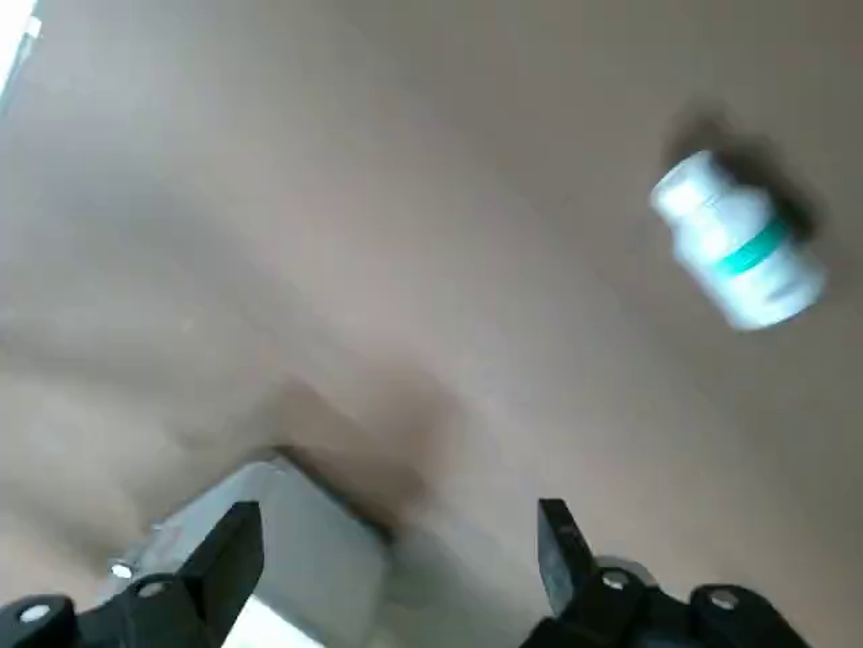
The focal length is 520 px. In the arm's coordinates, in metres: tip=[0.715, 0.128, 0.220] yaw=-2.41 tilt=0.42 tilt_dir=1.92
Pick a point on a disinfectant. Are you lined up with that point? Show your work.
Disinfectant: pixel (739, 255)
Spot straight below the gripper: (473, 253)
Offset right in the picture ≈ 0.145 m
Offset up in the picture ≈ 0.022 m
Picture right, in the arm's axes = (cos(yaw), sin(yaw)) = (cos(-2.41), sin(-2.41)) = (-0.744, -0.668)
Picture up, in the arm's axes = (-sin(yaw), cos(yaw)) = (0.668, -0.744)
Move = offset right × picture right + offset up × picture up = 0.145 × (-0.744, -0.668) + 0.022 × (0.668, -0.744) = (-0.093, -0.113) m
Target = tip + move = (0.715, 0.128) + (-0.093, -0.113) = (0.622, 0.015) m
Distance to move = √((-0.093)² + (-0.113)²) = 0.146 m
Lined up (within 0.02 m)? 0.146 ≥ 0.02, so no
